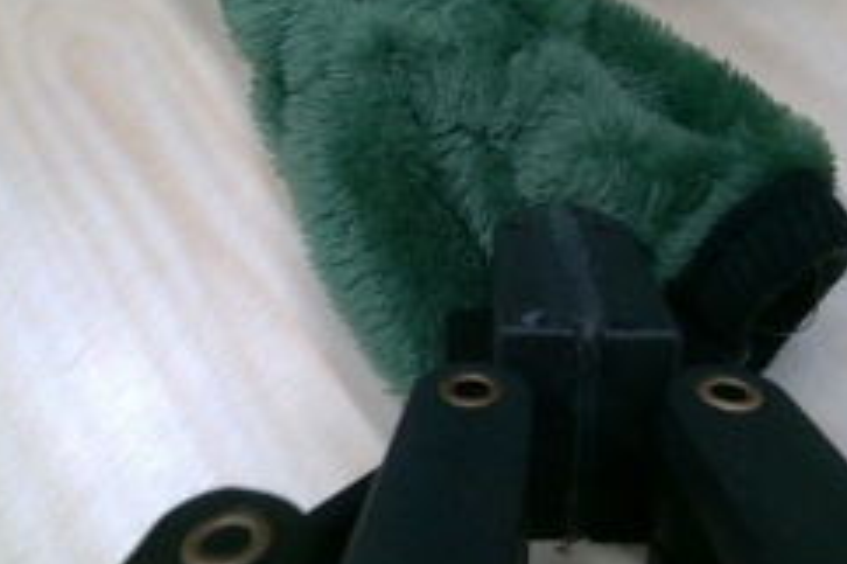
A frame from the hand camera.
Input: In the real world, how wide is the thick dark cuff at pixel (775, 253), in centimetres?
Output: I'd put it at 1.4 centimetres.
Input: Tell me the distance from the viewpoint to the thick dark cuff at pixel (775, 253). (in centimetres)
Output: About 8.3 centimetres from the camera.
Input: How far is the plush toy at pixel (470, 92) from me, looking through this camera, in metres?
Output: Estimated at 0.100 metres.
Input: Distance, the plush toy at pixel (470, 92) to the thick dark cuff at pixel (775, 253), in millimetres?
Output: About 43 millimetres apart.
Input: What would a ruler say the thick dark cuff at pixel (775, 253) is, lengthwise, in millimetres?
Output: Maybe 25 millimetres.
